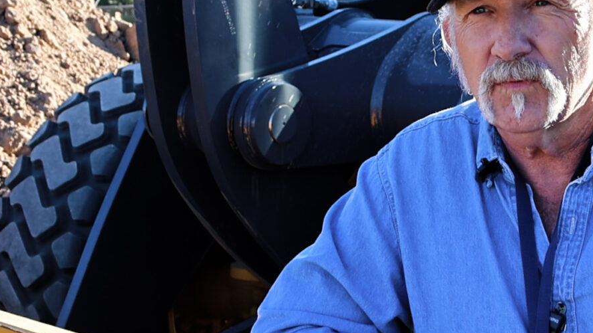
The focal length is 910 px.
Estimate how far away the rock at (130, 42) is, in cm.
954.7
